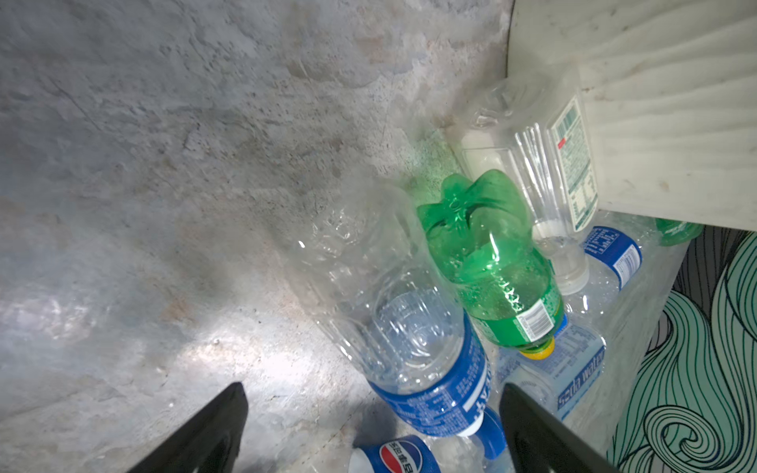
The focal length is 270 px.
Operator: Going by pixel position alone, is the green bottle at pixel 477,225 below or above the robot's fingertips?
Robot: In the frame, the green bottle at pixel 477,225 is above the robot's fingertips.
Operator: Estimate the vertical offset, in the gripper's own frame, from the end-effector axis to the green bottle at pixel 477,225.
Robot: Move the gripper 3.5 centimeters up.
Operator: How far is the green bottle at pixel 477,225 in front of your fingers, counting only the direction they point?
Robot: Approximately 6.1 centimeters.
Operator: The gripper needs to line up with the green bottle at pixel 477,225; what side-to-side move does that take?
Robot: 5.4 centimeters right, more or less.
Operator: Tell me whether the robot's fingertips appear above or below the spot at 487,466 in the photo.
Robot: In the photo, the robot's fingertips are above the spot at 487,466.
